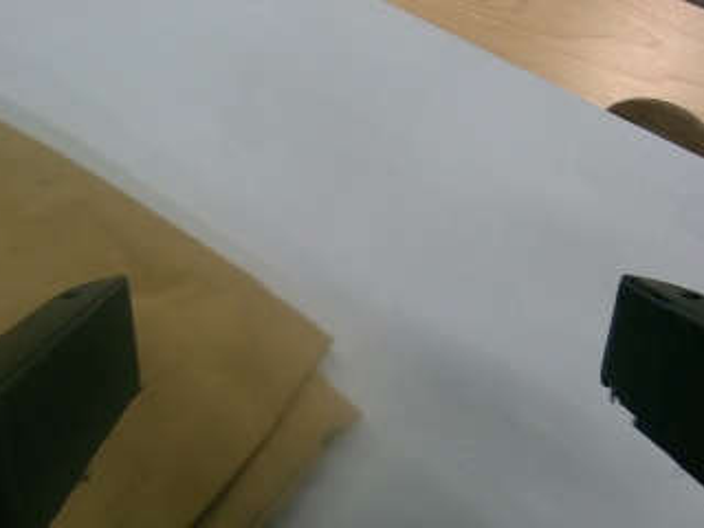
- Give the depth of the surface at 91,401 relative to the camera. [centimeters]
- 7.2 cm, roughly.
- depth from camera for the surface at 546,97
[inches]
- 6.8 in or so.
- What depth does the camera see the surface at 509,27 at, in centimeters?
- I'd estimate 21.1 cm.
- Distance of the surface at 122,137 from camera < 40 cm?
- Yes
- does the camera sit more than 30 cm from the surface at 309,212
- No
